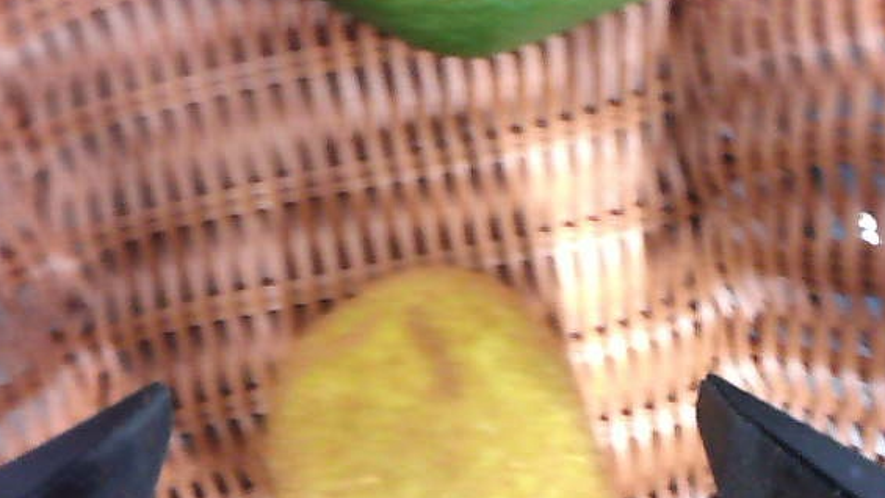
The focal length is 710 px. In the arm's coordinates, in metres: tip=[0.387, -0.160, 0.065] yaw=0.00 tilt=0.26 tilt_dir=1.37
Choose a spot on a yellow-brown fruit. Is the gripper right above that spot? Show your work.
Yellow-brown fruit: pixel (442, 445)
Spot straight below the gripper: (443, 399)
Offset right in the picture ≈ -0.002 m
Offset up in the picture ≈ 0.000 m
Picture right, in the arm's axes = (cos(yaw), sin(yaw)) = (cos(0.00), sin(0.00)) = (1.000, 0.000)
Picture up, in the arm's axes = (-sin(yaw), cos(yaw)) = (0.000, 1.000)
Move = offset right * picture right + offset up * picture up = -0.002 * (1.000, 0.000) + 0.000 * (0.000, 1.000) = (-0.002, 0.000) m
Target = tip + move = (0.387, -0.160) + (-0.002, 0.000) = (0.385, -0.160) m
Distance to move = sqrt((-0.002)^2 + 0.000^2) = 0.002 m
Lined up (within 0.02 m)? 0.002 < 0.02, so yes
